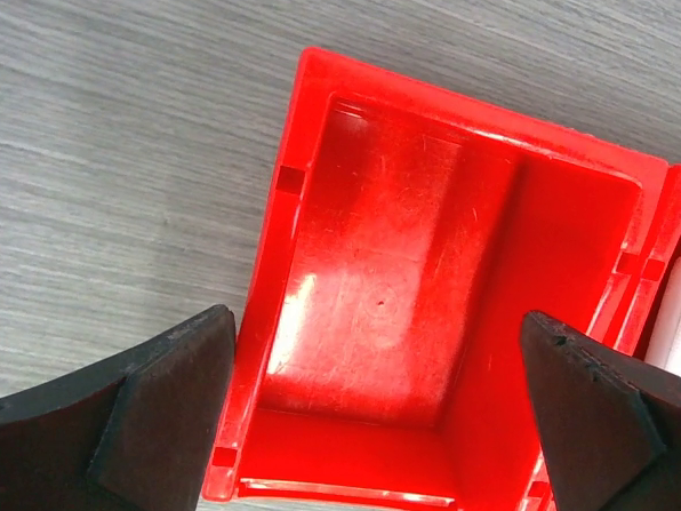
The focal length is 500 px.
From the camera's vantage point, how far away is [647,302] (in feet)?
0.517

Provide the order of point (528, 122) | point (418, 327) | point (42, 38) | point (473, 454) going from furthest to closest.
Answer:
point (418, 327), point (473, 454), point (42, 38), point (528, 122)

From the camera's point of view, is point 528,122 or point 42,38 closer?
point 528,122

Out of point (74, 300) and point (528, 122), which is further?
point (74, 300)

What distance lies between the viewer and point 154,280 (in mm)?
219

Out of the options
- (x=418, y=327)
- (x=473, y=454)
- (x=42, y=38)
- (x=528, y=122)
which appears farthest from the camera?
(x=418, y=327)

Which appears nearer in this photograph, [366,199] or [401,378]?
[366,199]

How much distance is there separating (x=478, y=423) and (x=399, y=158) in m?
0.123

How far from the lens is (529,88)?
21.1cm

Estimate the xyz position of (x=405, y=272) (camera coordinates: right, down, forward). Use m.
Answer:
(0.030, 0.008, 0.227)

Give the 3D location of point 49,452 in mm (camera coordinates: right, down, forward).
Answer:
(-39, 27, 70)

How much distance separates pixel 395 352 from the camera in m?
0.238

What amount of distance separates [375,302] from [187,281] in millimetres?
83

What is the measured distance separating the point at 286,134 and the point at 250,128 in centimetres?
7.8

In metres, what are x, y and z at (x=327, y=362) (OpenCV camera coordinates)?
(-0.006, 0.051, 0.236)

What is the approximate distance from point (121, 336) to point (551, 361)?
0.183 meters

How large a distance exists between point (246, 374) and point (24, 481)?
0.282ft

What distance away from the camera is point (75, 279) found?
0.216 meters

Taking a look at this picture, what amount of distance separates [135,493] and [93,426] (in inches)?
0.84

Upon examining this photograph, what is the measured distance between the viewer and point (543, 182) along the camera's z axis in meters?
0.199

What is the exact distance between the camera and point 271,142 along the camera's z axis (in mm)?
208

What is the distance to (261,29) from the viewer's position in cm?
19.6

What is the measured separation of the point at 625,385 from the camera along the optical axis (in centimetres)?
8.1
